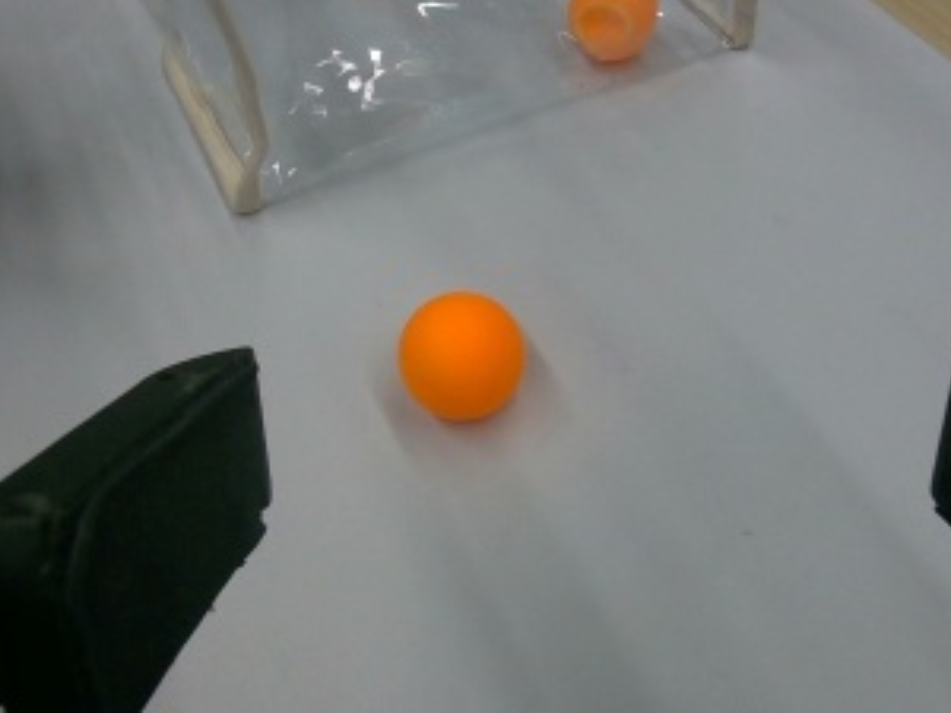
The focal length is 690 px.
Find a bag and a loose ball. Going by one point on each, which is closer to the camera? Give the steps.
Bag: pixel (394, 49), depth ≈ 32.2 cm
Loose ball: pixel (461, 353), depth ≈ 20.1 cm
Depths: 20.1 < 32.2
Closer to the camera: loose ball
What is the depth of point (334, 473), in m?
0.215
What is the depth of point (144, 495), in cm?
6.2
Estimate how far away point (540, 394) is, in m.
0.232
